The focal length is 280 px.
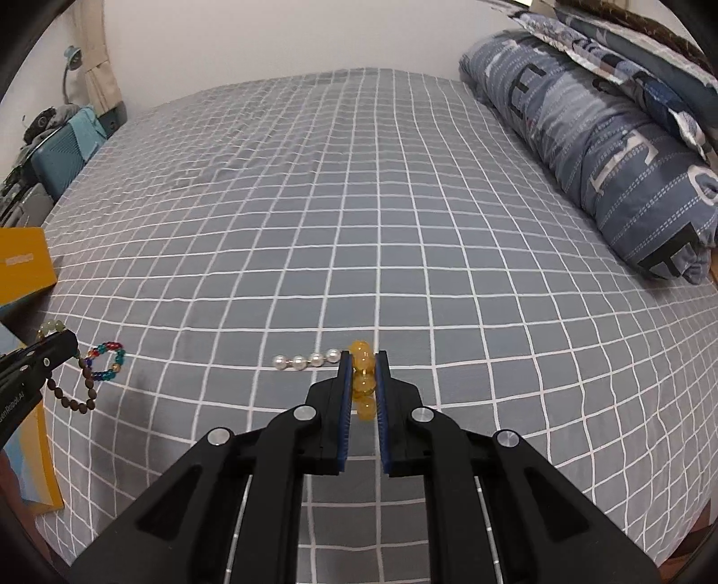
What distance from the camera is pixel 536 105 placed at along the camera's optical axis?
398 mm

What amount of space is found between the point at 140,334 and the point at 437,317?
1.018ft

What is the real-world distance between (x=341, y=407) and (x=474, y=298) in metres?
0.217

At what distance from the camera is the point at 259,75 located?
2.275 feet

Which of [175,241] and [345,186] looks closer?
[175,241]

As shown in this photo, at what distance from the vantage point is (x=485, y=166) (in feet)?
1.485

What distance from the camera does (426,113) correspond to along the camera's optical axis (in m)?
0.578

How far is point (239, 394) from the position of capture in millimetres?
197

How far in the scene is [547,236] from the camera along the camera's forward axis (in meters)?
0.334

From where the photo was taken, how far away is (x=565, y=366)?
208 mm

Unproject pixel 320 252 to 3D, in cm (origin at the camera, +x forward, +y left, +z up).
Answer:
(29.8, 5.1, 4.4)

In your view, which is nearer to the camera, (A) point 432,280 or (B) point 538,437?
(B) point 538,437

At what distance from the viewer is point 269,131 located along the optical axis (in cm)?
52.7

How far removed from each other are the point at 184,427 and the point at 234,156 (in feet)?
1.621

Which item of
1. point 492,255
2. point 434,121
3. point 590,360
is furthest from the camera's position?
point 434,121

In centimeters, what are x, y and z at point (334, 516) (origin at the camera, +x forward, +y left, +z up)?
(14.6, 2.3, -15.6)

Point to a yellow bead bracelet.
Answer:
(362,382)

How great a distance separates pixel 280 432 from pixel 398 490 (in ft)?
0.485
